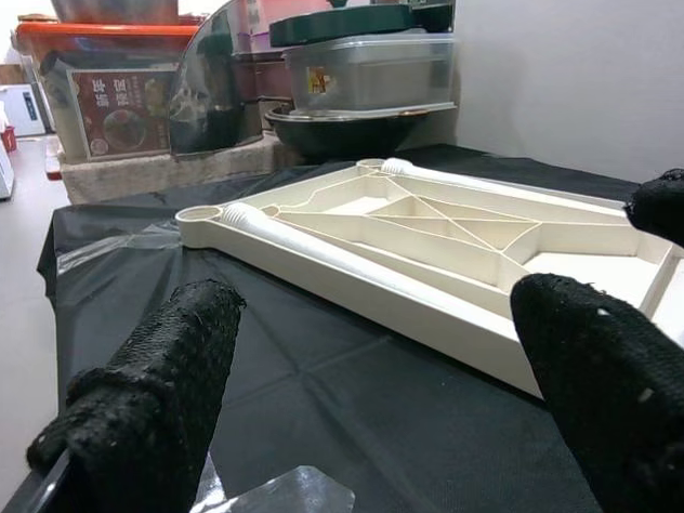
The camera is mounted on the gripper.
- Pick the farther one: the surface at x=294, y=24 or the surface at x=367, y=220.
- The surface at x=294, y=24
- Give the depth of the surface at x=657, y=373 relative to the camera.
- 0.062m
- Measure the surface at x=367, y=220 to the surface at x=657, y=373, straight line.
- 0.416m
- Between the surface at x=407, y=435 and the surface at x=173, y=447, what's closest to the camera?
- The surface at x=173, y=447
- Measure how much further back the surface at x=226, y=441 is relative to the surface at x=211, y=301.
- 0.159m
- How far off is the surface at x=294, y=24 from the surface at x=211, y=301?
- 0.883m
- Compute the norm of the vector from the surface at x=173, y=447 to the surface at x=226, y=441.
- 0.199m
